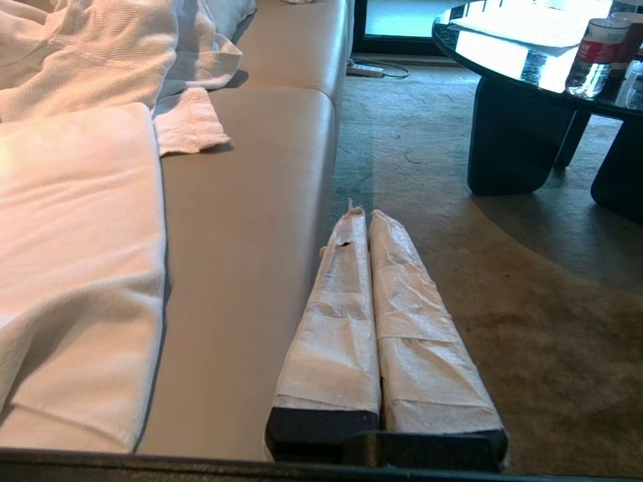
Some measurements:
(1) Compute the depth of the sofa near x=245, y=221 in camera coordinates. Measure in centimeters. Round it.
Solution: About 50 centimeters.
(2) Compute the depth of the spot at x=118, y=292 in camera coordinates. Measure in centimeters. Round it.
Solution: About 37 centimeters.
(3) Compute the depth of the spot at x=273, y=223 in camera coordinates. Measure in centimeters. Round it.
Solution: About 50 centimeters.
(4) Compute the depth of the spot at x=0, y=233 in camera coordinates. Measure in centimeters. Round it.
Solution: About 46 centimeters.
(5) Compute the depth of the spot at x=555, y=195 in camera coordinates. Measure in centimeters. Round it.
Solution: About 130 centimeters.
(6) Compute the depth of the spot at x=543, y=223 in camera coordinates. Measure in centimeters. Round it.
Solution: About 120 centimeters.
